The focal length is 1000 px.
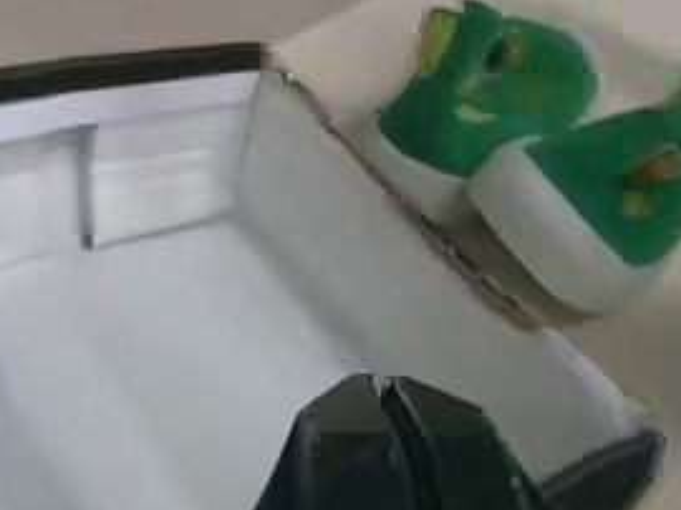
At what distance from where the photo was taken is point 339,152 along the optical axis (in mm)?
284

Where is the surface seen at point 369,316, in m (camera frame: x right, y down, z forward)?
(0.008, 0.018, 0.286)

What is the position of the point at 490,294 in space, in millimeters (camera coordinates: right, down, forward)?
(36, 10, 246)

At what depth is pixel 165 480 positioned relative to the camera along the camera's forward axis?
24.7 centimetres

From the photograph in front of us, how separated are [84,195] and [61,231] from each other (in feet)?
0.04

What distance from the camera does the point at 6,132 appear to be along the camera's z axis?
0.873ft

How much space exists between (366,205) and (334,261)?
0.02 meters

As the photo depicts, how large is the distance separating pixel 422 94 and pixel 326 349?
0.359 feet

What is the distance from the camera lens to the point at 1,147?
271 mm

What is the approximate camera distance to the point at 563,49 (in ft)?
1.44

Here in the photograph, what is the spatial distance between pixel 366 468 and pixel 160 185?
0.25 metres

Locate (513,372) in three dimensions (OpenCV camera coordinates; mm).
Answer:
(42, 29, 243)

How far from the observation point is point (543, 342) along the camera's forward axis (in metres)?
0.23

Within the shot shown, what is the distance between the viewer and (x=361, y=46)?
0.46 m

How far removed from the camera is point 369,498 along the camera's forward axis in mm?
68

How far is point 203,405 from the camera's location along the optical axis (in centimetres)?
27.1

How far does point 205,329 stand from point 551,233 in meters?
0.12

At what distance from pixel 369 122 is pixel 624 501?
23.1cm
